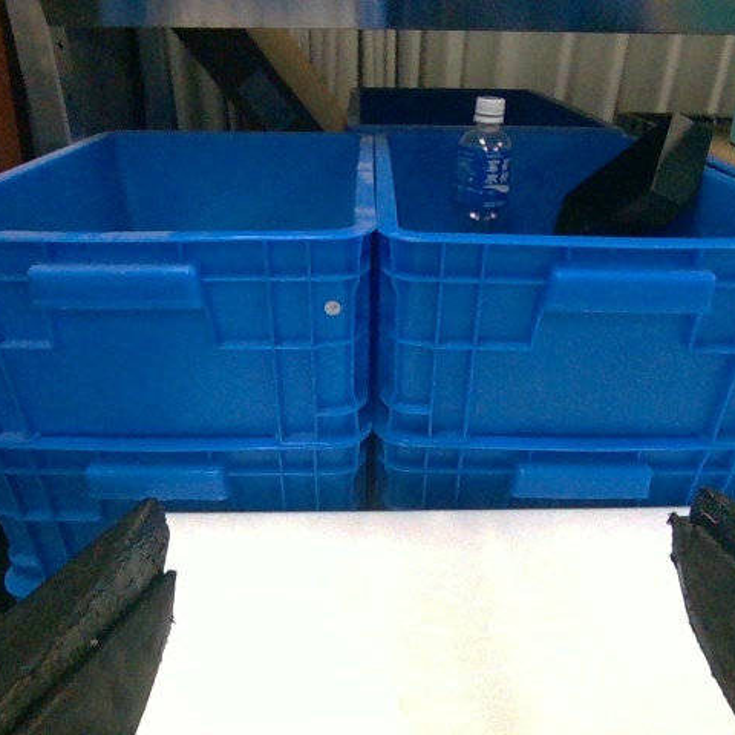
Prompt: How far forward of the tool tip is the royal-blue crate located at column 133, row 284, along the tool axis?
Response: approx. 271 mm

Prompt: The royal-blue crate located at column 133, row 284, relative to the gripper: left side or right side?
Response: left

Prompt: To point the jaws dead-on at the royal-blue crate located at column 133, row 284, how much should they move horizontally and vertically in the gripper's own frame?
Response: 149 mm left and 66 mm down

